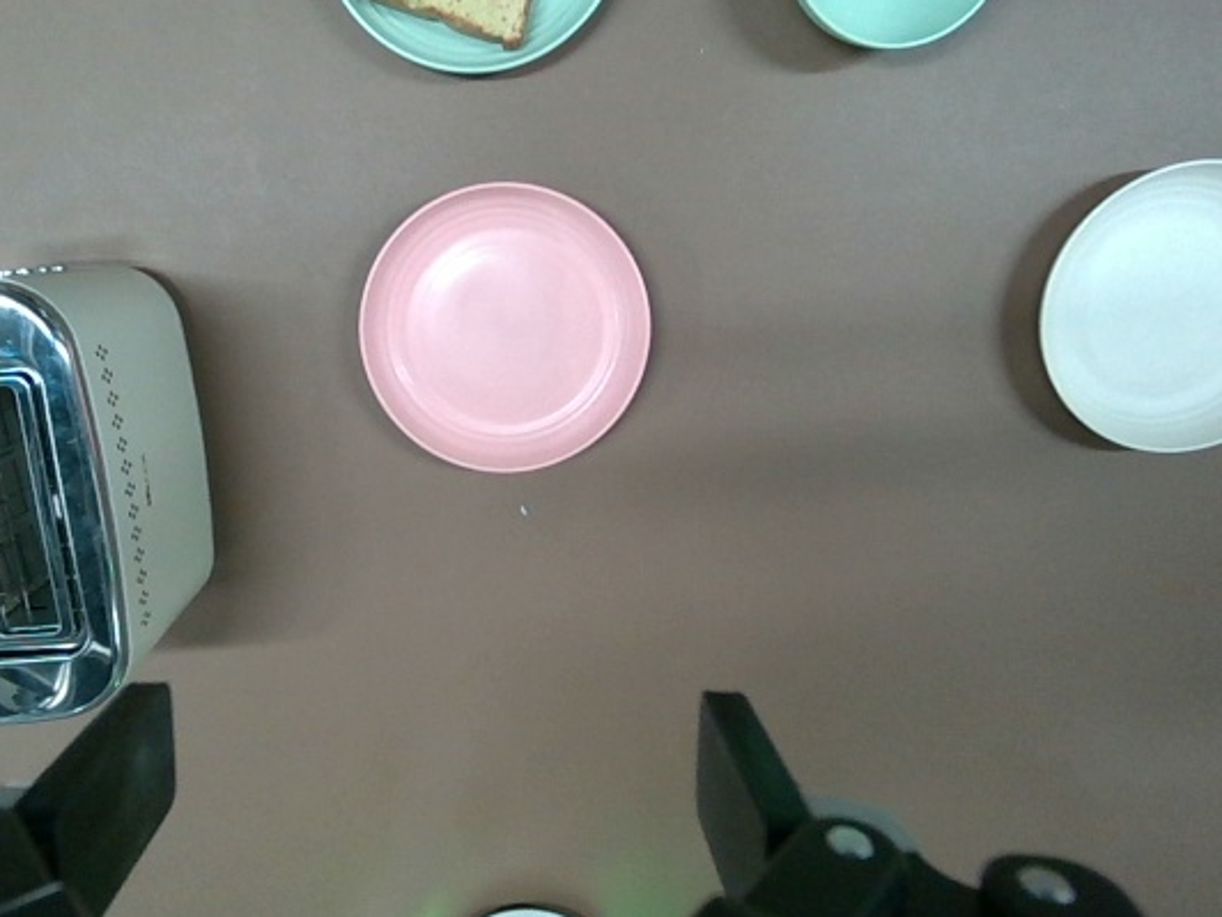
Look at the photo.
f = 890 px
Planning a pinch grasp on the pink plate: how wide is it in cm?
20.3

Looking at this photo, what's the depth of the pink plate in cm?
62.7

